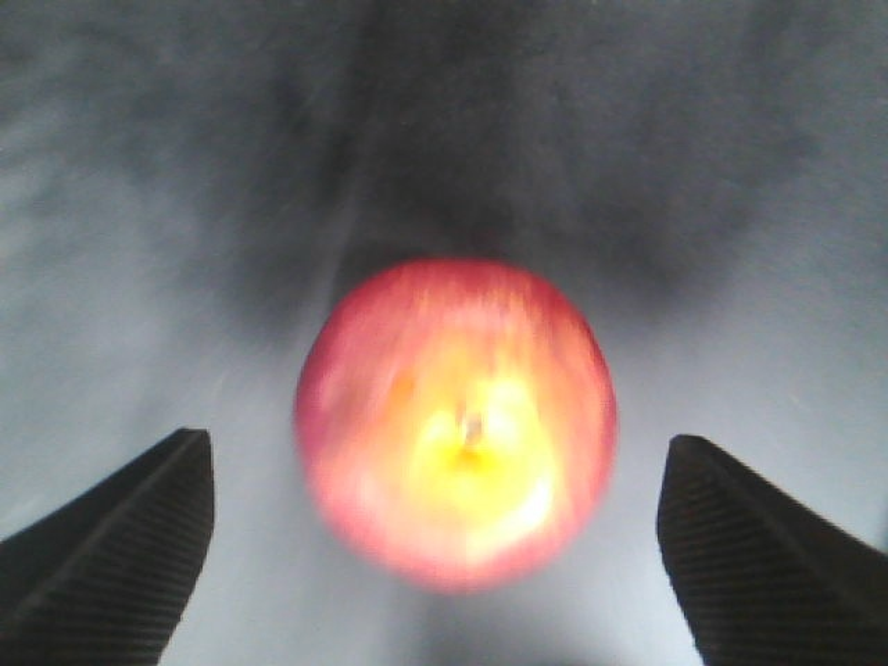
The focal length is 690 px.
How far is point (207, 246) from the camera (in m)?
0.216
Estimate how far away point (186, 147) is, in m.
0.215
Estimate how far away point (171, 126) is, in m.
0.215
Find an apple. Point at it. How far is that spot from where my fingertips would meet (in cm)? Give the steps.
Where the fingertips would meet: at (446, 482), depth ≈ 12.0 cm
Apple: at (454, 408), depth ≈ 15.1 cm
Forward = object depth - fingertip depth = 15.1 - 12.0 = 3.1 cm
Right of the fingertips ≈ 0.2 cm
Down from the fingertips ≈ -0.9 cm
Distance = √(forward² + right² + down²) = √(3.1² + 0.2² + (-0.9)²) = 3.2 cm
